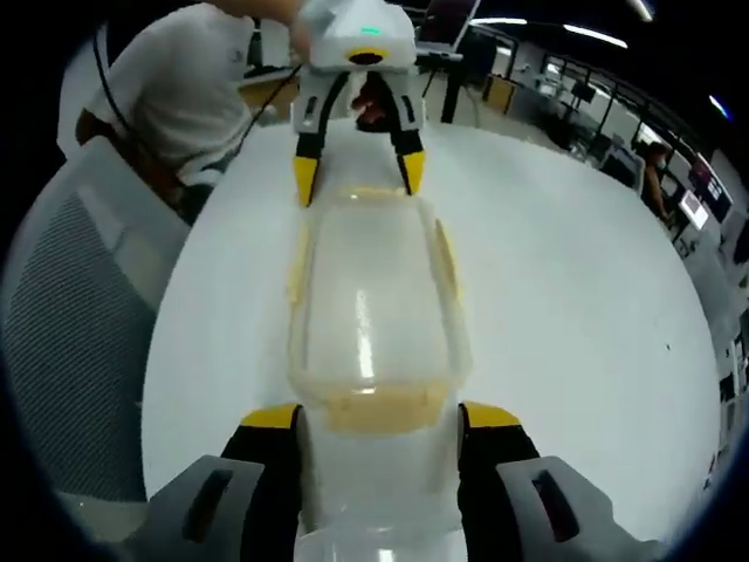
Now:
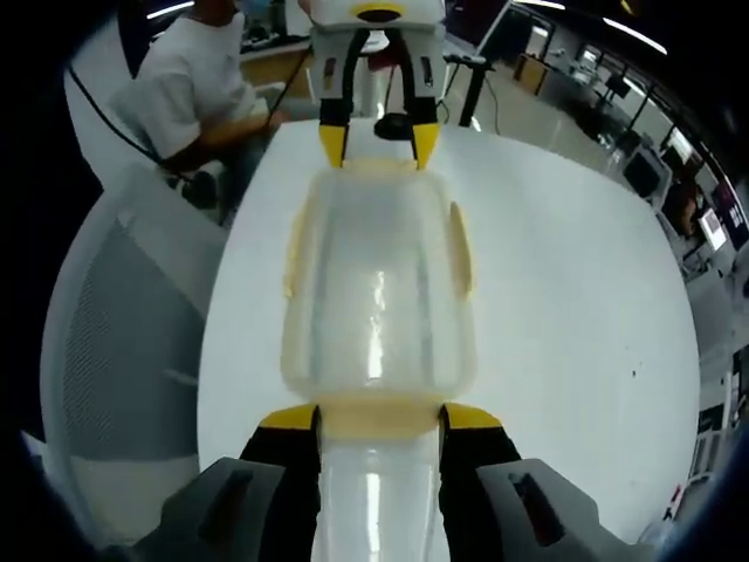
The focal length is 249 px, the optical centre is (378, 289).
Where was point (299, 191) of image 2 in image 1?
[274, 178]
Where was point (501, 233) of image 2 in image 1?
[510, 210]
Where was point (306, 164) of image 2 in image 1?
[283, 155]
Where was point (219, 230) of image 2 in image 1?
[180, 220]
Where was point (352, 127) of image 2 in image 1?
[333, 124]
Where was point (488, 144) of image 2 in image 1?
[475, 136]
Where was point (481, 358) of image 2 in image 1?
[525, 349]
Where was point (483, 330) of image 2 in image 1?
[520, 313]
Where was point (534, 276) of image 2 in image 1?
[555, 252]
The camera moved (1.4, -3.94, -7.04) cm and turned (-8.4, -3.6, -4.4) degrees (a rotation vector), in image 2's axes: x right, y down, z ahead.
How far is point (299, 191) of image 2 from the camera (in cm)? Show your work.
Match in image 1: (274, 178)
Lens distortion: too large to triangulate
Estimated depth ≈ 30.4 cm
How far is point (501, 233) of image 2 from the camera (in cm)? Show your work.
Match in image 1: (510, 210)
Lens distortion: too large to triangulate
Estimated depth ≈ 29.4 cm
